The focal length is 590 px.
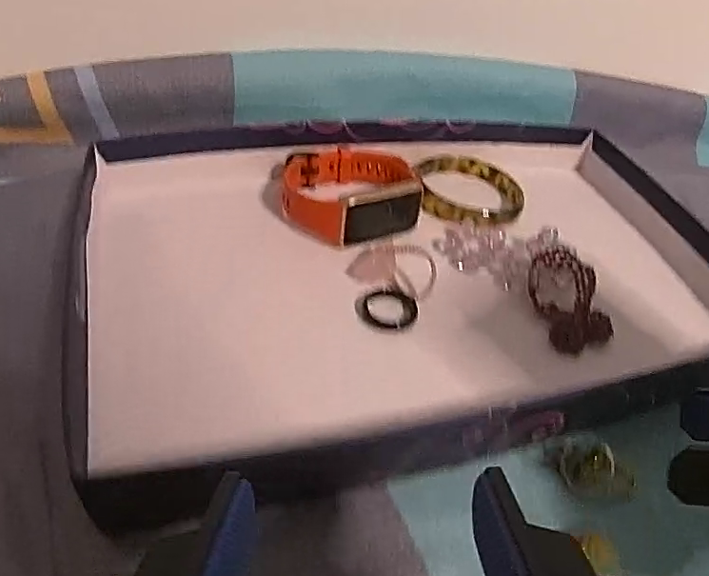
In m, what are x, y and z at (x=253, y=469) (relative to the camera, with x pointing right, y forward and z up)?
(-0.026, 0.146, -0.047)

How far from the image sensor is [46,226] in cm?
25.1

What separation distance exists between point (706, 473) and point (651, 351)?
11.1 cm

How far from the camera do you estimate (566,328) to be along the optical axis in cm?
23.2

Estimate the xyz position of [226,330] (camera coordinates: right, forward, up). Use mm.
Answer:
(-48, 215, -16)

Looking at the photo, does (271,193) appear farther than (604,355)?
Yes

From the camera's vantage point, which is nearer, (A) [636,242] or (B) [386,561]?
(B) [386,561]

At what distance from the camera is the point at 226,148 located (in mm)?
283

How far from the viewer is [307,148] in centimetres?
29.7

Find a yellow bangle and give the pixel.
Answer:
(470,188)

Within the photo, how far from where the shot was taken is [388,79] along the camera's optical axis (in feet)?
1.188

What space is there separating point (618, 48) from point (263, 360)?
1.303 ft

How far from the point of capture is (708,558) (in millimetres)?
160

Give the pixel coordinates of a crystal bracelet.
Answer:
(475, 250)

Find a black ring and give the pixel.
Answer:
(387, 309)

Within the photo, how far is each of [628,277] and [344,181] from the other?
0.155 m

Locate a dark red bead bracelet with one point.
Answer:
(565, 297)

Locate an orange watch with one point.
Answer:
[346,196]

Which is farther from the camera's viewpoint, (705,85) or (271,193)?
(705,85)

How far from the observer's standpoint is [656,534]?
0.550 ft

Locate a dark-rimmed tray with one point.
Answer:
[88,289]

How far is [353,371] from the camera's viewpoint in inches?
8.15

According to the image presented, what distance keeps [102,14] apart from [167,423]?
0.822 feet
